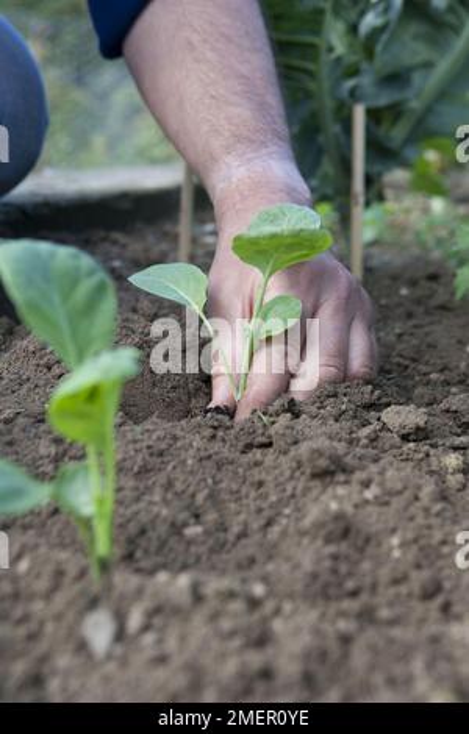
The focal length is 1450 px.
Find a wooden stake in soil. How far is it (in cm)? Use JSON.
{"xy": [357, 188], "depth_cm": 143.4}
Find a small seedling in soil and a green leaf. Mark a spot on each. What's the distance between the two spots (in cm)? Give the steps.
Small seedling in soil: at (261, 253), depth: about 94.7 cm
Green leaf: at (282, 238), depth: about 92.0 cm
Gap in the image plane: about 1.5 cm
Depth gap = 94.7 - 92.0 = 2.7 cm
Straight-line distance = sqrt(gap in the image plane^2 + depth gap^2) = sqrt(1.5^2 + 2.7^2) = 3.1 cm
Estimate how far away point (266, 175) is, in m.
1.094
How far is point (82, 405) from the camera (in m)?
0.741
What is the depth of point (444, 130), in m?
1.616
